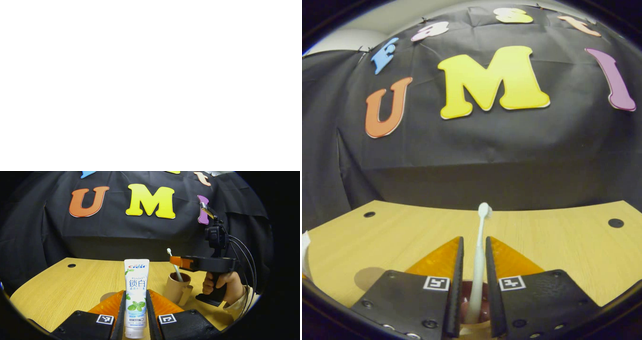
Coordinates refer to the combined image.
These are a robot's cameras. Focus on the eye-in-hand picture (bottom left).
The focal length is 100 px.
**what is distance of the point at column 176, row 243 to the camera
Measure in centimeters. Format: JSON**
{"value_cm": 67.9}

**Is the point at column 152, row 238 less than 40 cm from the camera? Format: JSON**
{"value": false}

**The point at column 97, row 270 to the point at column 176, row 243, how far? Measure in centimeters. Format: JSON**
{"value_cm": 56.5}

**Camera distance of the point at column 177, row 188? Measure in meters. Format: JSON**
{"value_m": 0.554}

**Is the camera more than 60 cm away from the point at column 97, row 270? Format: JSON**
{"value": false}

